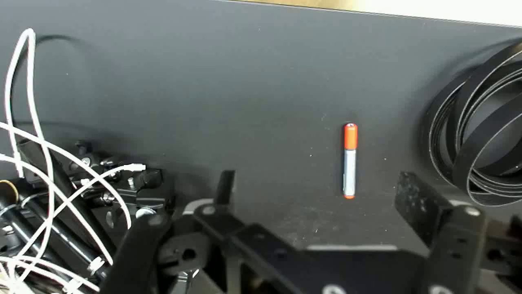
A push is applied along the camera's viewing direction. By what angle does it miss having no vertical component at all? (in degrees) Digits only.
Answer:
64
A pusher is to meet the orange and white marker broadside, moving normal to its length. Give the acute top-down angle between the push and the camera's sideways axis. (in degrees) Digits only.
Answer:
8
